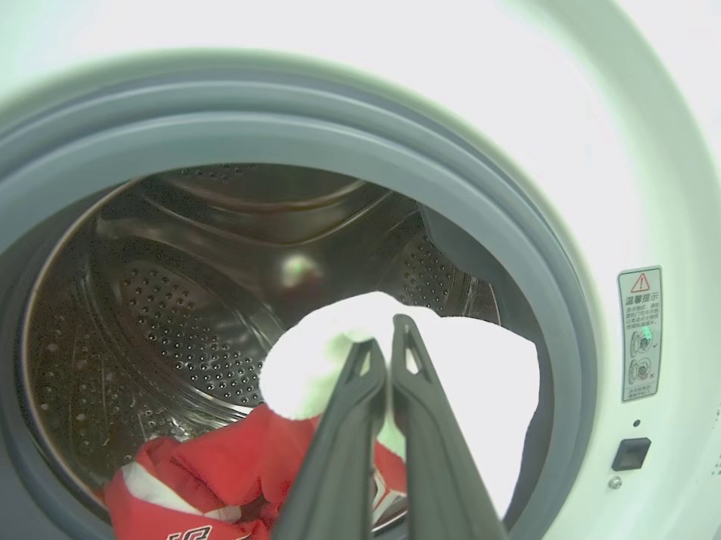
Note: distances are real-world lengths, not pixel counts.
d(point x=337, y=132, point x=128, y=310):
50 centimetres
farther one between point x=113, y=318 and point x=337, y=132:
point x=113, y=318
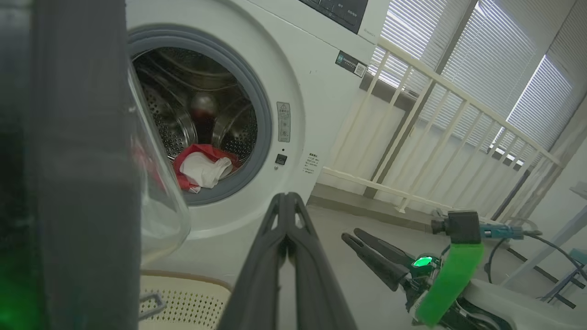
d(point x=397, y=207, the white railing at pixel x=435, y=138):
63 centimetres
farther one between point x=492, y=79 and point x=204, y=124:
point x=492, y=79
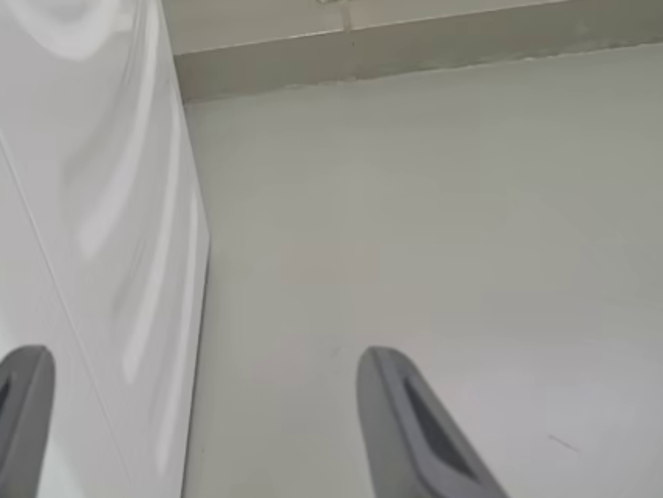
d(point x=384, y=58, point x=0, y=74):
86 centimetres
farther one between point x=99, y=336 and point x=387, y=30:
point x=387, y=30
